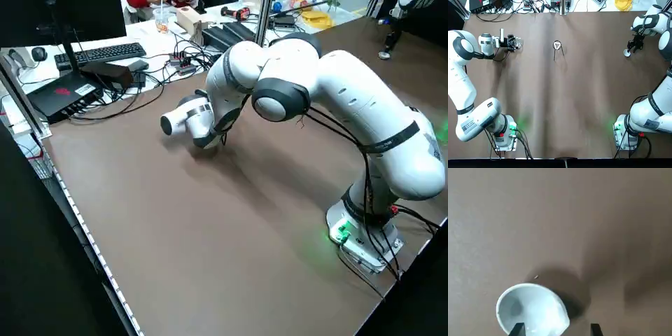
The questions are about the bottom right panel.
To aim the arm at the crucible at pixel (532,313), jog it 2.8 centimetres to the left and 0.3 centimetres up.
